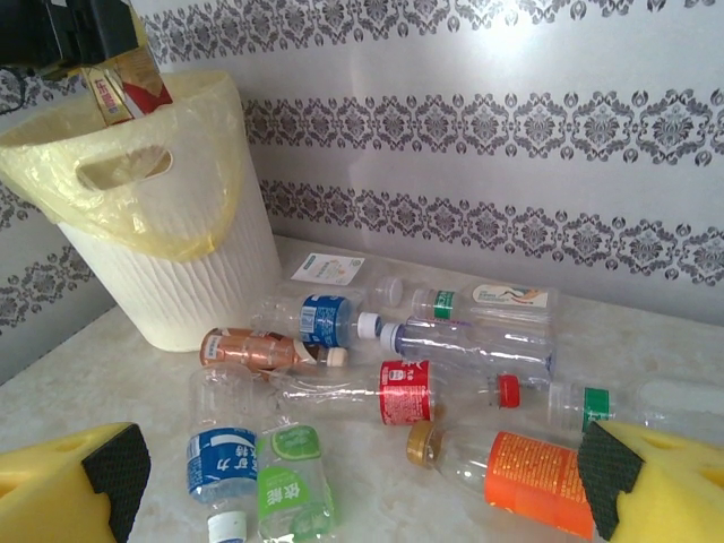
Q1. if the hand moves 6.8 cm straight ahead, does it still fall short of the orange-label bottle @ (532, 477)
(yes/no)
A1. Yes

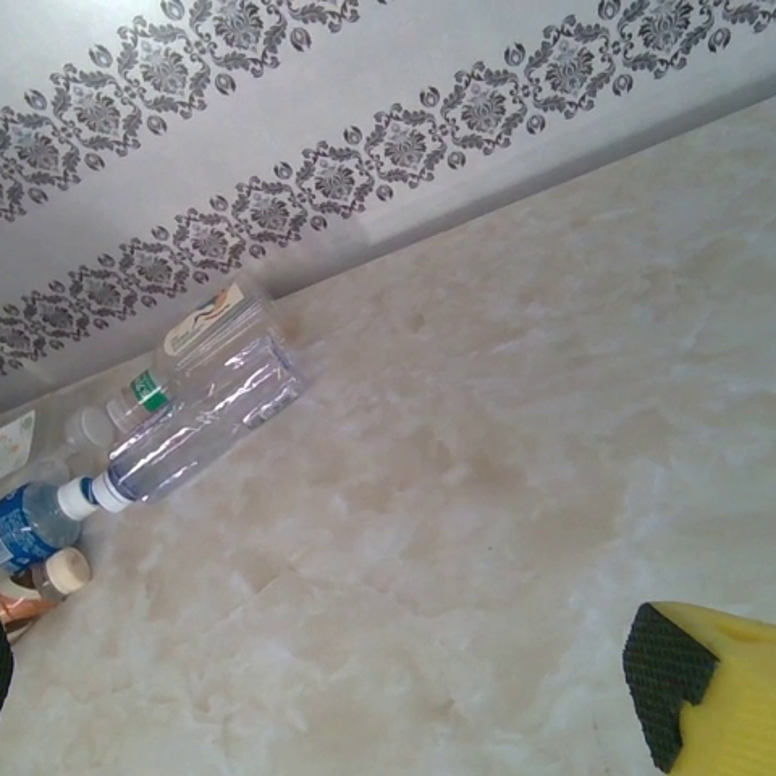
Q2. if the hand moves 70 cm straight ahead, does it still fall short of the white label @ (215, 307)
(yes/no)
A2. No

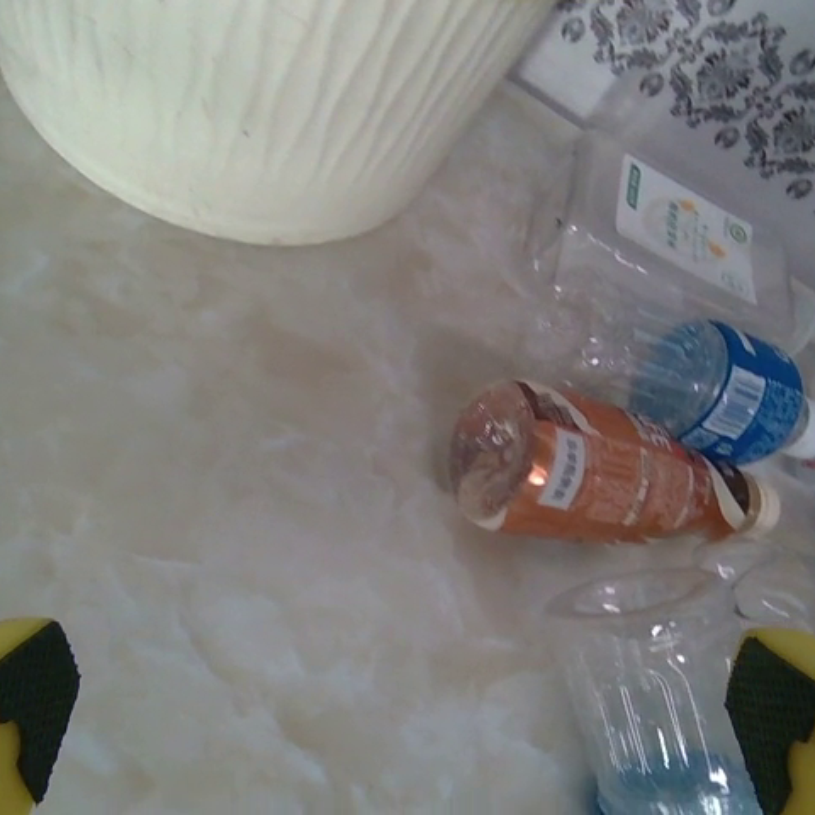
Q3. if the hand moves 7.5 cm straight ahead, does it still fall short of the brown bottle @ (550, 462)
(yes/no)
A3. Yes

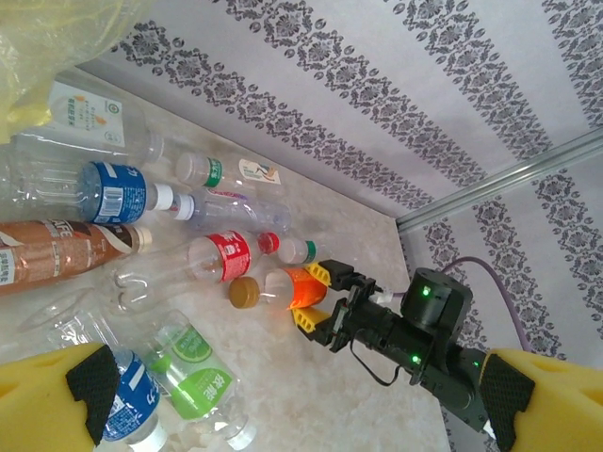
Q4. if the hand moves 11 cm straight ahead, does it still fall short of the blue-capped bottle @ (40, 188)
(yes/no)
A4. Yes

